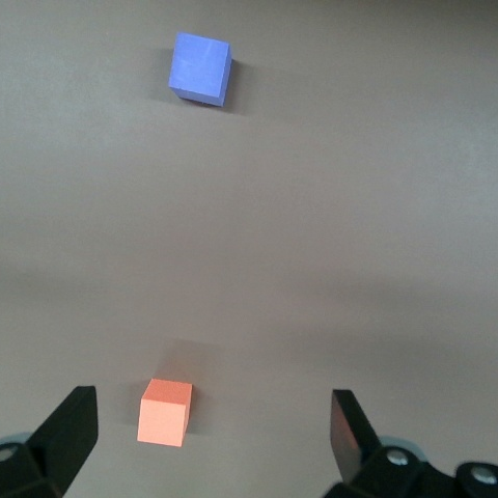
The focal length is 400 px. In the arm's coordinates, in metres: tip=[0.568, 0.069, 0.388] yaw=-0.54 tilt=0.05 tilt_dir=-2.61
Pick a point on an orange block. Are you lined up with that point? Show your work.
Orange block: at (166, 398)
Where the gripper would land: (240, 249)
Error right in the image ≈ -0.101 m
Error up in the image ≈ -0.195 m
Image right, in the arm's axes = (cos(yaw), sin(yaw)) = (cos(-0.54), sin(-0.54)) = (0.858, -0.514)
Image up, in the arm's axes = (-sin(yaw), cos(yaw)) = (0.514, 0.858)
Move = error right × image right + error up × image up = -0.101 × (0.858, -0.514) + (-0.195) × (0.514, 0.858) = (-0.187, -0.115) m
Goal = tip + move = (0.568, 0.069) + (-0.187, -0.115) = (0.381, -0.046) m
Distance to move = √((-0.187)² + (-0.115)²) = 0.220 m
Lined up (within 0.02 m)? 0.220 ≥ 0.02, so no
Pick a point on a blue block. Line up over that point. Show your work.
Blue block: at (201, 59)
Where the gripper would land: (240, 249)
Error right in the image ≈ -0.037 m
Error up in the image ≈ 0.227 m
Image right, in the arm's axes = (cos(yaw), sin(yaw)) = (cos(-0.54), sin(-0.54)) = (0.858, -0.514)
Image up, in the arm's axes = (-sin(yaw), cos(yaw)) = (0.514, 0.858)
Move = error right × image right + error up × image up = -0.037 × (0.858, -0.514) + 0.227 × (0.514, 0.858) = (0.085, 0.214) m
Goal = tip + move = (0.568, 0.069) + (0.085, 0.214) = (0.653, 0.283) m
Distance to move = √(0.085² + 0.214²) = 0.230 m
Already lined up (within 0.02 m)? 0.230 ≥ 0.02, so no
